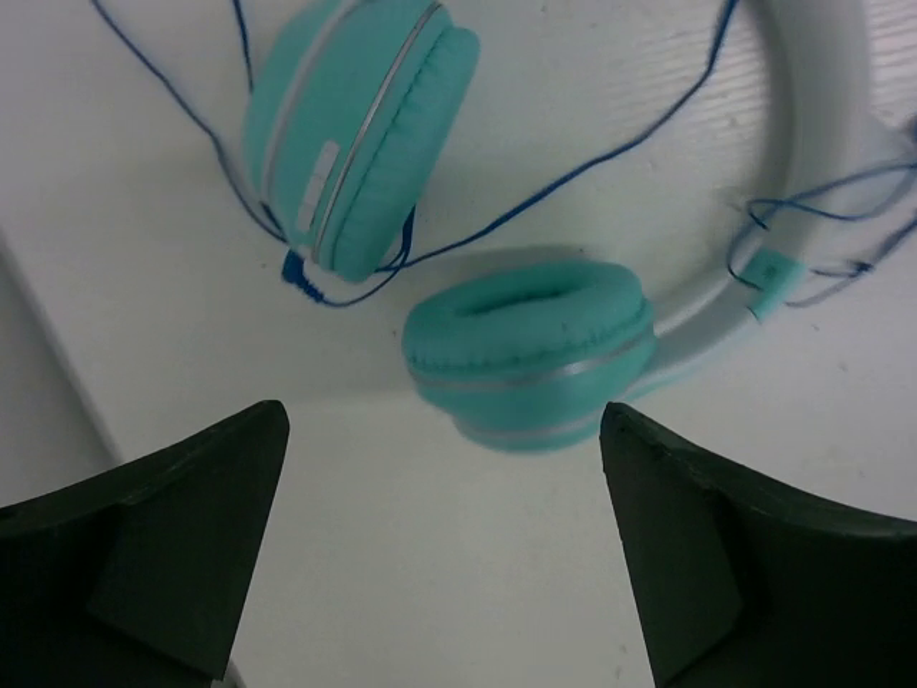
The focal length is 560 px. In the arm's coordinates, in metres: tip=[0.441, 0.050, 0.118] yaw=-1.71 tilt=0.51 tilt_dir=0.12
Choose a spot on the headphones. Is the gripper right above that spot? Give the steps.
Headphones: pixel (523, 351)
Spot straight below the gripper: (461, 357)
Offset right in the image ≈ 0.021 m
Offset up in the image ≈ 0.003 m
Image right, in the arm's axes = (cos(yaw), sin(yaw)) = (cos(-1.71), sin(-1.71)) = (-0.139, -0.990)
Image up, in the arm's axes = (-sin(yaw), cos(yaw)) = (0.990, -0.139)
Move = offset right × image right + offset up × image up = 0.021 × (-0.139, -0.990) + 0.003 × (0.990, -0.139) = (0.000, -0.021) m
Target = tip + move = (0.441, 0.050) + (0.000, -0.021) = (0.441, 0.029) m
Distance to move = √(0.000² + (-0.021)²) = 0.021 m
Lined up (within 0.02 m)? 0.021 ≥ 0.02, so no
